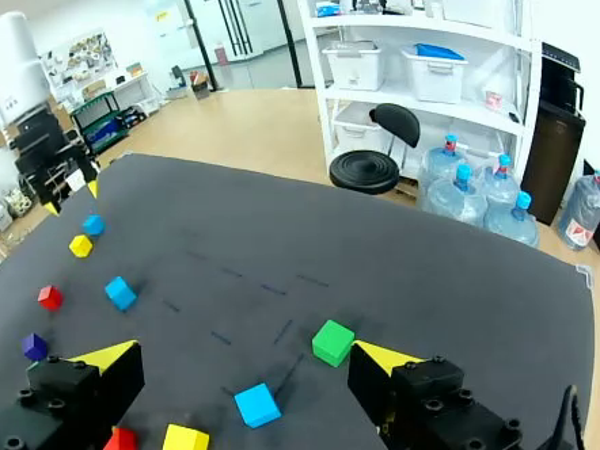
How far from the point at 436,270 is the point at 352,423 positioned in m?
0.20

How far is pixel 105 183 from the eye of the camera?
65.5cm

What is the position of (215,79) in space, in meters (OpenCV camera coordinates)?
(-1.304, -2.442, 4.154)

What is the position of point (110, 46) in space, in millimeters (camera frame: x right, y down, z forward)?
(-2989, -3134, 3343)

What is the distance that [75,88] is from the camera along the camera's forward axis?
311.7cm

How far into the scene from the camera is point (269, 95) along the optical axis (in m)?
3.51

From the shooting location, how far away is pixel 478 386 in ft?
0.69

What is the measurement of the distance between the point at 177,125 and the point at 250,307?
11.796 ft

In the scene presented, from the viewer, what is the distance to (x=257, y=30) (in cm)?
328.2

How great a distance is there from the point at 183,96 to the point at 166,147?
2.16m

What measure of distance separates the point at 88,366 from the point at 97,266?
0.45 meters

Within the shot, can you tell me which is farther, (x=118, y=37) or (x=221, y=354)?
(x=118, y=37)

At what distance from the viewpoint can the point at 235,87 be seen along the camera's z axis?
13.495 ft

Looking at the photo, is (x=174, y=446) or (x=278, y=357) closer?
(x=174, y=446)

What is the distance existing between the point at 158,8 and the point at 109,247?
5.23 metres

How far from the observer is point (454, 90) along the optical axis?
110.4cm

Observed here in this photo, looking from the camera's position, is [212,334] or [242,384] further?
[212,334]

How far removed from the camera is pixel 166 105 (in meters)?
4.36

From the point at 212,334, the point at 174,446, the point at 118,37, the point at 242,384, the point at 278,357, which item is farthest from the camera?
the point at 118,37

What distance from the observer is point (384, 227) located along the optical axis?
39.4cm

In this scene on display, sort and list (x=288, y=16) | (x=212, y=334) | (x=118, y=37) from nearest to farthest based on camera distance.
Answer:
(x=212, y=334), (x=288, y=16), (x=118, y=37)

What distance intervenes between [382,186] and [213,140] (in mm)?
2047

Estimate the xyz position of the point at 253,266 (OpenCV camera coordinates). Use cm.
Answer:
(-6.1, 5.4, 36.9)
